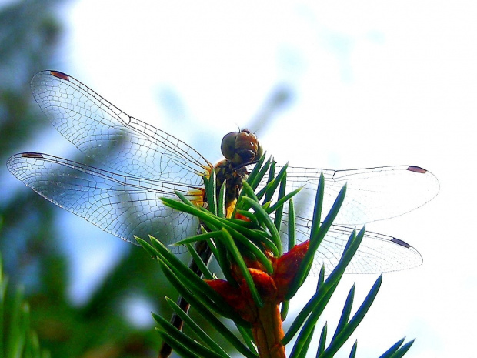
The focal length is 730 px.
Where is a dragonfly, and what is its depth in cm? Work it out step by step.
Position in the image: (182, 169)
Opposite edges: (10, 157), (419, 255)
Span in pixels = √((419 - 10)² + (255 - 157)²) = 421 px
Real span ≈ 5.5 cm
Distance from the camera = focal length × real span / span in pixels = 730 × 5.5 / 421 = 9.5 cm
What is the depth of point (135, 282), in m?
0.10
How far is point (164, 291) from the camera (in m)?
0.10
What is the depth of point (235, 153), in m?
0.09
